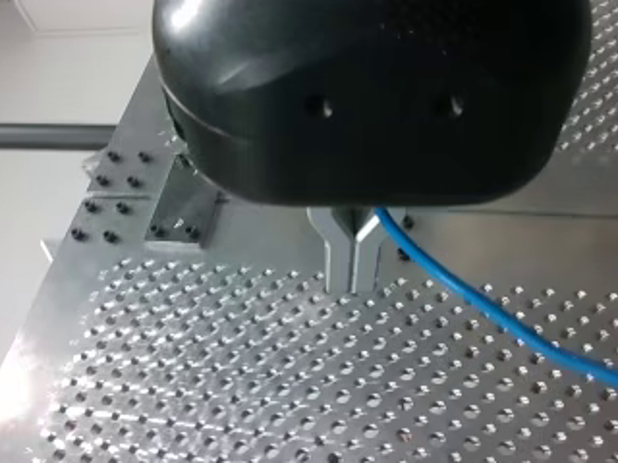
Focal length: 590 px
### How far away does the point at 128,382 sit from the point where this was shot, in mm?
About 404 mm from the camera.

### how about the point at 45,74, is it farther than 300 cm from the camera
no

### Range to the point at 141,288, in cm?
45.1 cm.

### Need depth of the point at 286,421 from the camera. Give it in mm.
Around 372 mm.

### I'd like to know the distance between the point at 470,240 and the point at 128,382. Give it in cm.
About 26.5 cm.

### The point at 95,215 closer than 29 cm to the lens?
no

